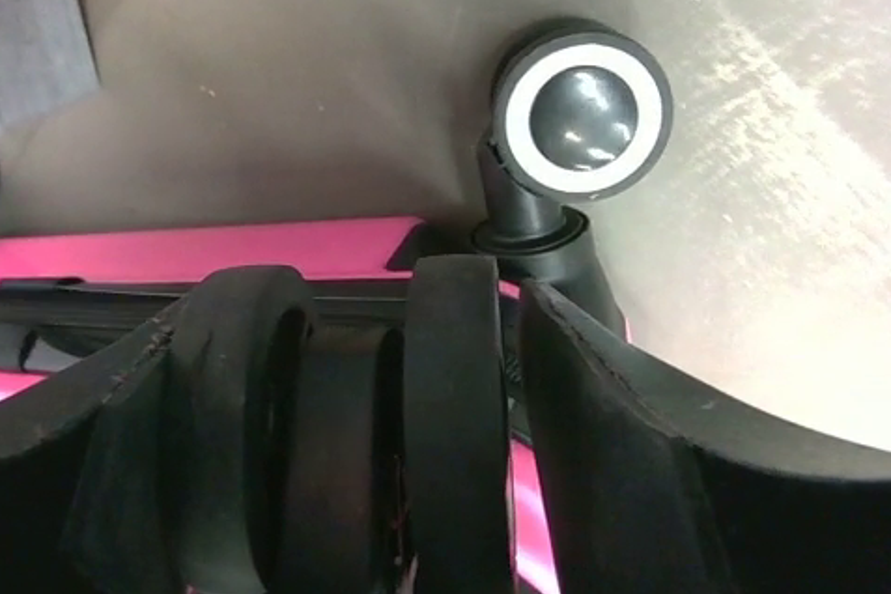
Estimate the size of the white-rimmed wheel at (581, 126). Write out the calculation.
Real size ≈ 5.7 cm
Endpoints: (581, 23), (581, 200)
Apparent size = 200 − 23 = 177 px
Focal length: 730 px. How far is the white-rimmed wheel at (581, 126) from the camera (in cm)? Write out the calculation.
Depth = focal length × real size / apparent size = 730 × 5.7 / 177 = 23.5 cm
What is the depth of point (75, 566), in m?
0.076
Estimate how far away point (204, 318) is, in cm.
11.8
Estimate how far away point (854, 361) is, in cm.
27.1
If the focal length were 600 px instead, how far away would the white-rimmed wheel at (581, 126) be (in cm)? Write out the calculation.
Depth = focal length × real size / apparent size = 600 × 5.7 / 177 = 19.3 cm
